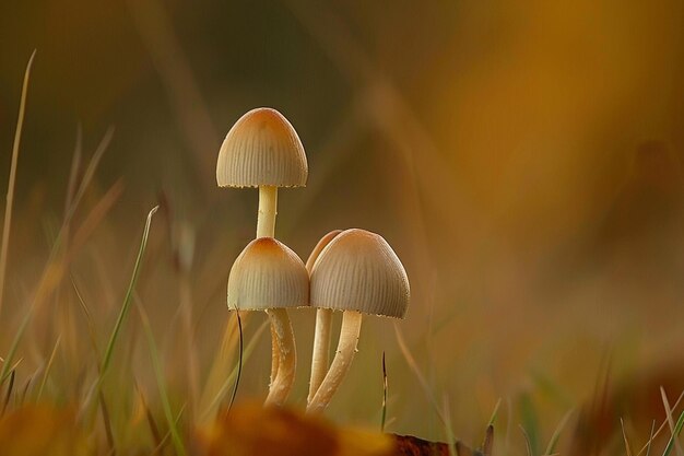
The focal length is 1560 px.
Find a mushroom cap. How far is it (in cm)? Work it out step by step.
Location: (360, 276)
Opposite edges: (316, 260), (410, 293)
Apparent span = sqrt((410 - 316)^2 + (293 - 260)^2) = 100 px
Actual span ≈ 1.5 cm
Depth = focal length * actual span / apparent span = 1560 * 1.5 / 100 = 23.4 cm
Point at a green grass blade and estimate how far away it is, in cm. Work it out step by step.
Location: (126, 297)
Opposite edges: (102, 376), (156, 206)
Apparent span = sqrt((156 - 102)^2 + (376 - 206)^2) = 178 px
Actual span ≈ 2.4 cm
Depth = focal length * actual span / apparent span = 1560 * 2.4 / 178 = 21.0 cm
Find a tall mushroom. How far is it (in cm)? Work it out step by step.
Location: (267, 171)
Opposite edges: (258, 109), (273, 383)
Apparent span = sqrt((273 - 258)^2 + (383 - 109)^2) = 274 px
Actual span ≈ 4.3 cm
Depth = focal length * actual span / apparent span = 1560 * 4.3 / 274 = 24.5 cm
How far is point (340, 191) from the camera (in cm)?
32.1
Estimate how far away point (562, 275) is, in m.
0.329
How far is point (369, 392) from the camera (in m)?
0.269
